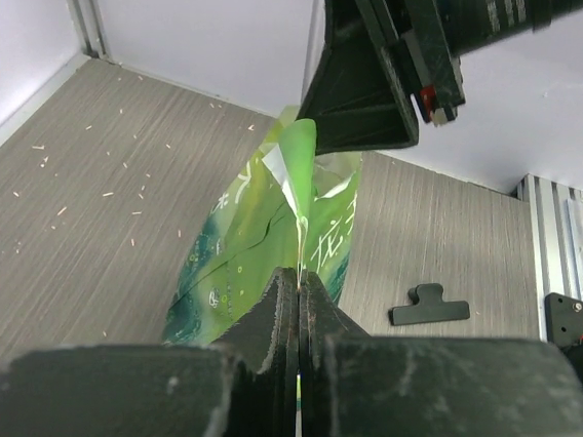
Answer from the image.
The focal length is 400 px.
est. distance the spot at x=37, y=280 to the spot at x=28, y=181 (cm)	14
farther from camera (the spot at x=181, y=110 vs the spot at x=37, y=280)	spot at x=181, y=110
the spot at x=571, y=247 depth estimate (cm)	56
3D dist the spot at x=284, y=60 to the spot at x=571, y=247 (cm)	49
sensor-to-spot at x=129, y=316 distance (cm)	42
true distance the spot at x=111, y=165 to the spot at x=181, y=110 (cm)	13
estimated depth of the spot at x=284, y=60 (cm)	59
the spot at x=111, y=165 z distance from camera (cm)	52
